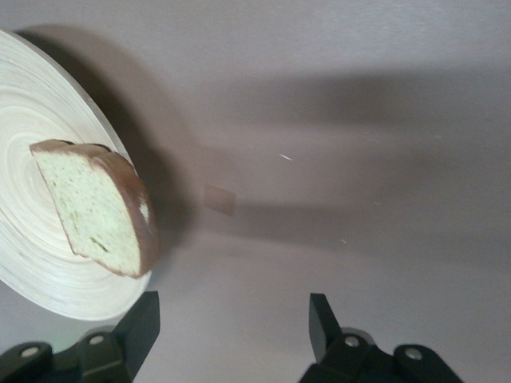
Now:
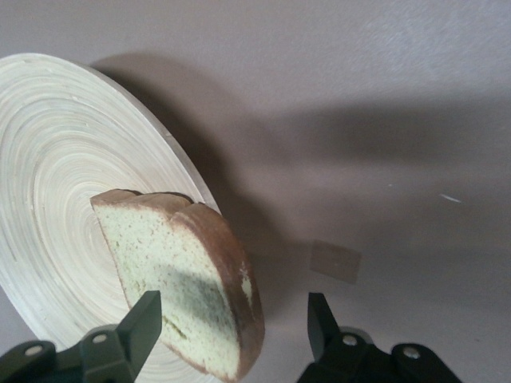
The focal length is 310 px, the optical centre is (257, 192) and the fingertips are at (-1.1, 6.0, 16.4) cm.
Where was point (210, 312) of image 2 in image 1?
[120, 228]
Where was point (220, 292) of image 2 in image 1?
[125, 213]
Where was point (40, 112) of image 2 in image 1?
out of view
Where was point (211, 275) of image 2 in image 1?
[119, 201]
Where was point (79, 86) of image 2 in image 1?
[13, 51]
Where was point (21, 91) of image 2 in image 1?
out of view
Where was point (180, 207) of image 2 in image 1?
[99, 154]
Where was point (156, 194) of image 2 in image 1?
[85, 144]
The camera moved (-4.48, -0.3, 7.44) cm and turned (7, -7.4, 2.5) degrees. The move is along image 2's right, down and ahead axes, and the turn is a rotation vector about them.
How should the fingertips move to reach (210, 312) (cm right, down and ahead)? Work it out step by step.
Match in image 1: (120, 228)
Lens distortion: small
Corrected for the turn = (120, 228) rotated by (-7, 7.4, -2.5) degrees = (166, 270)
Disparity in x = 166 - 210 = -44 px
Pixels from centre = 166 - 257 = -91 px
Depth = (focal length * move right - pixels from centre * move ahead) / disparity = (310 * (-4.48) - (-91) * 7.44) / (-44) = (-1388.8 - (-677.04)) / (-44) = -711.76 / (-44) = 16.2 cm
Right of the camera = (x - centre x) * depth / focal length = (210 - 257) * 16.2 / 310 = -2.5 cm
Down from the camera = (y - centre y) * depth / focal length = (312 - 192) * 16.2 / 310 = 6.3 cm
Offset = (right, down, depth) - fingertips = (-2.5, 6.3, 16.2) - (-1.1, 6.0, 16.4) = (-1.4, 0.3, -0.2) cm
Between the fingers? yes
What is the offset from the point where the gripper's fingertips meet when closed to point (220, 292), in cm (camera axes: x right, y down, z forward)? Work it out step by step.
Match in image 1: (125, 213)
Lens distortion: small
Corrected for the turn = (125, 213) rotated by (-7, 7.4, -2.5) degrees = (170, 255)
Disparity in x = 170 - 220 = -50 px
Pixels from centre = 170 - 257 = -87 px
Depth = (focal length * move right - pixels from centre * move ahead) / disparity = (310 * (-4.48) - (-87) * 7.44) / (-50) = (-1388.8 - (-647.28)) / (-50) = -741.52 / (-50) = 14.8 cm
Right of the camera = (x - centre x) * depth / focal length = (220 - 257) * 14.8 / 310 = -1.8 cm
Down from the camera = (y - centre y) * depth / focal length = (292 - 192) * 14.8 / 310 = 4.8 cm
Offset = (right, down, depth) - fingertips = (-1.8, 4.8, 14.8) - (-1.1, 6.0, 16.4) = (-0.7, -1.2, -1.6) cm
Between the fingers? maybe
